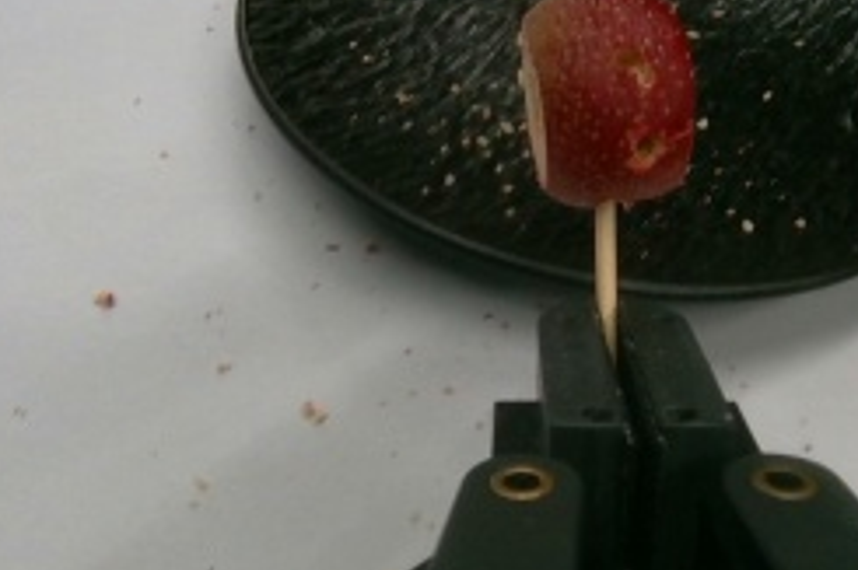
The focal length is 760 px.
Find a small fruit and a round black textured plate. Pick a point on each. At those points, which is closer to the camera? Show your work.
Small fruit: pixel (604, 47), depth ≈ 9.3 cm
Round black textured plate: pixel (379, 26), depth ≈ 21.9 cm
Depths: 9.3 < 21.9
Closer to the camera: small fruit
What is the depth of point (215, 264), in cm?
17.5
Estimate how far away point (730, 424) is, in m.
0.078
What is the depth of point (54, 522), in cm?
13.6
